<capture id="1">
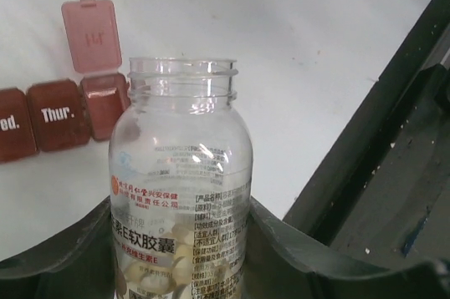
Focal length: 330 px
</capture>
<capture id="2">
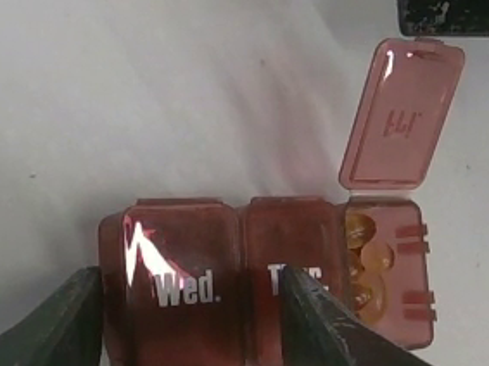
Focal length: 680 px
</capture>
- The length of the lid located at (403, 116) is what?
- 39mm
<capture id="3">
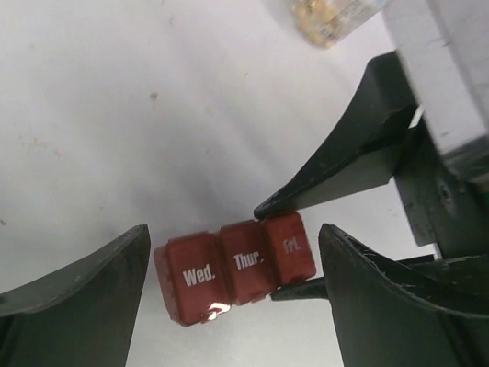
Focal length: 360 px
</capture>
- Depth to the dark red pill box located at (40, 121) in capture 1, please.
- 179mm
